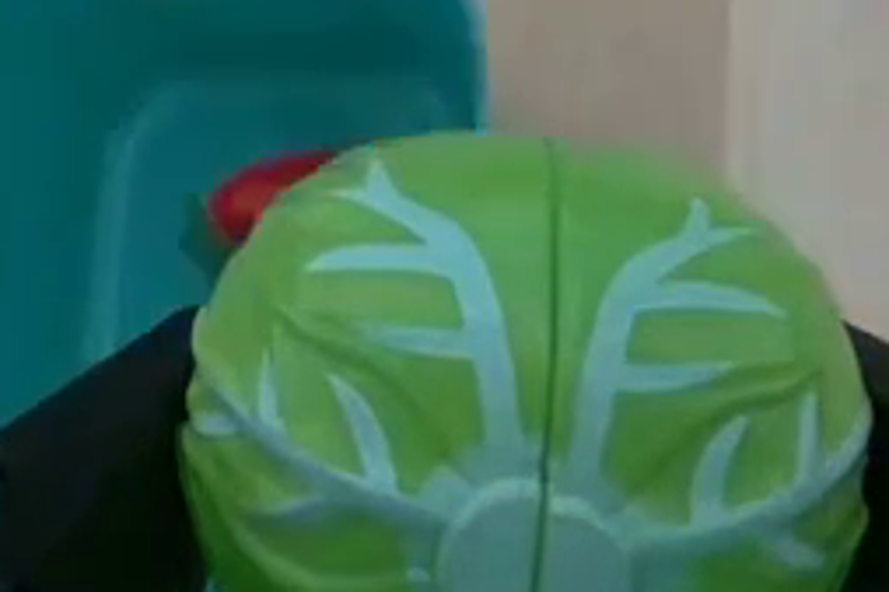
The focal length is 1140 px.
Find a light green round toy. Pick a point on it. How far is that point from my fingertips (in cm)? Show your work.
Where the fingertips would meet: pixel (489, 350), depth: about 10.9 cm
Light green round toy: pixel (533, 418), depth: about 7.4 cm
Ahead = object depth - fingertip depth = 7.4 - 10.9 = -3.5 cm
Right of the fingertips: about -0.1 cm
Down from the fingertips: about -0.1 cm
Straight-line distance = sqrt(ahead^2 + right^2 + down^2) = sqrt((-3.5)^2 + (-0.1)^2 + (-0.1)^2) = 3.5 cm
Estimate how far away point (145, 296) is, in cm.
25.2
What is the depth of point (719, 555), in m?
0.07
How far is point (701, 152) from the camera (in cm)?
23.9
